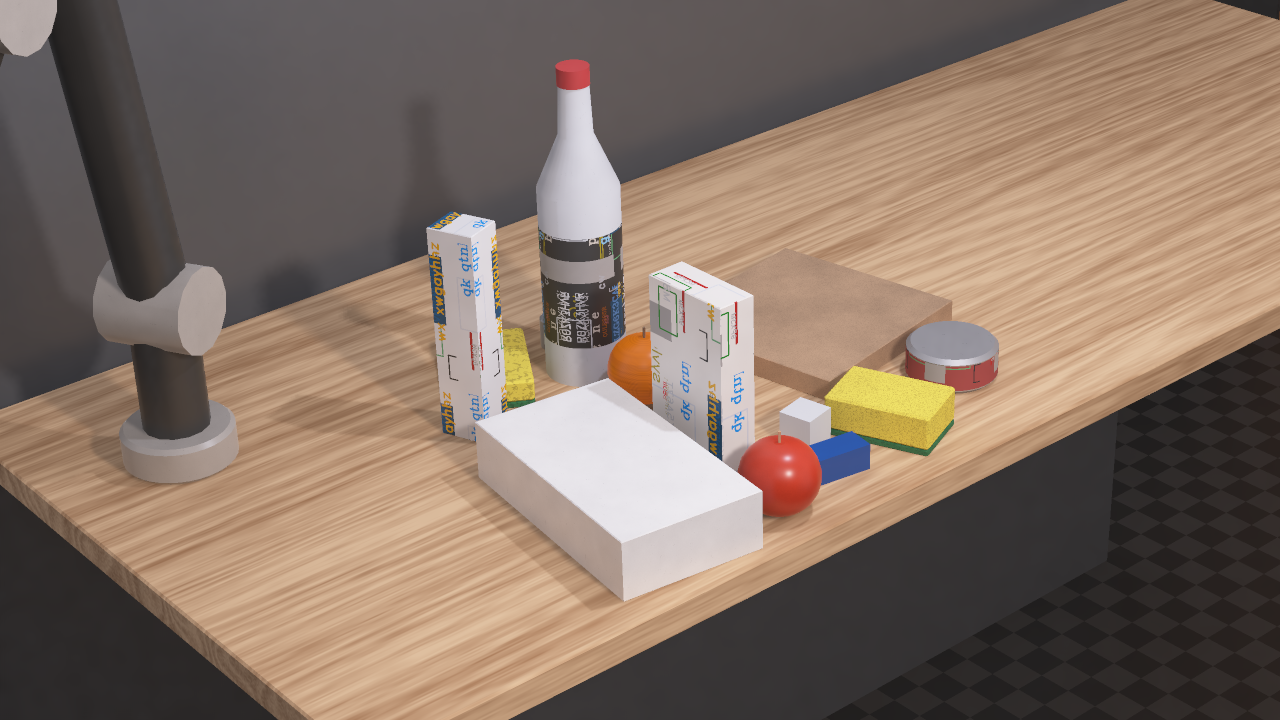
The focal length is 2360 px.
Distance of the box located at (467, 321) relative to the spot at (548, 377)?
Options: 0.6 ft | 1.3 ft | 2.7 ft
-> 0.6 ft
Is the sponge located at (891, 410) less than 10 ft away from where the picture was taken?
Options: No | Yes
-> Yes
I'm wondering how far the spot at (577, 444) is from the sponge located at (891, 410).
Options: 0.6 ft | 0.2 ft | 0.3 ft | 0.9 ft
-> 0.9 ft
